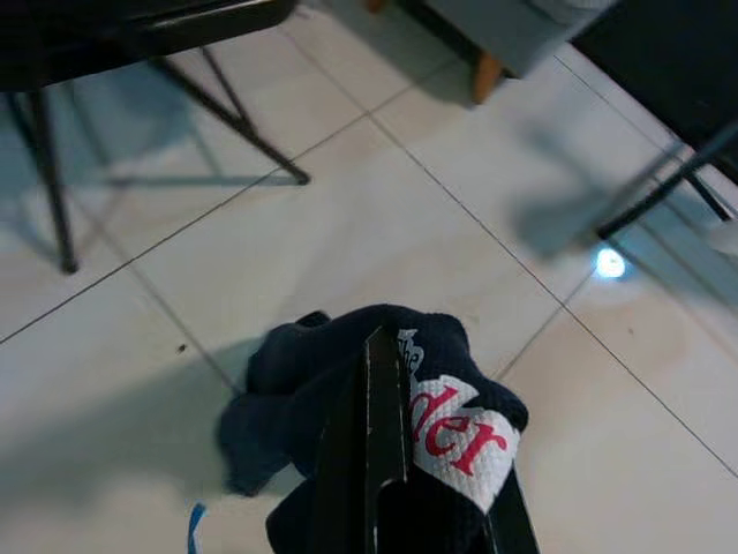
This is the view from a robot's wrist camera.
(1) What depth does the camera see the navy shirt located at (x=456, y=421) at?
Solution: About 2.8 inches
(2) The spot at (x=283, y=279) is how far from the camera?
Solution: About 33.6 inches
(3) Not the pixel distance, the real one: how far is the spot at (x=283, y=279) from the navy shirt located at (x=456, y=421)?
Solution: About 31.6 inches
